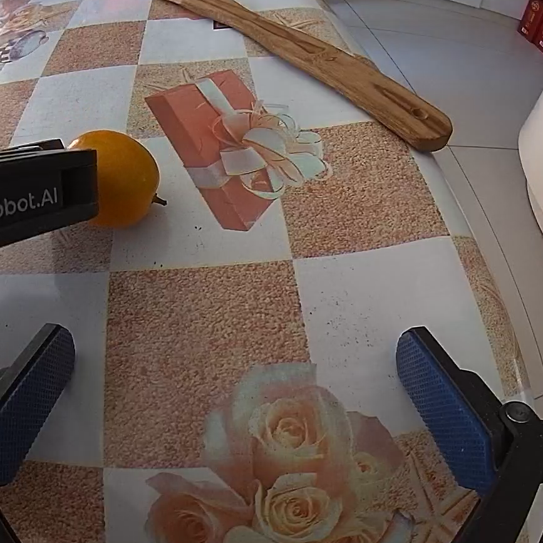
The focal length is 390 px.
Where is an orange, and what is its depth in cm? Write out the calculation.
Location: (126, 166)
Edges: (105, 130), (133, 224)
Size in the image = √((133 − 105)² + (224 − 130)²) = 98 px
Real size ≈ 3.3 cm
Distance = focal length × real size / size in the image = 390 × 3.3 / 98 = 13.1 cm
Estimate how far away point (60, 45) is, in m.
0.224
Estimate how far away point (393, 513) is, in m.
0.078
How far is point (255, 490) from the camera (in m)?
0.086
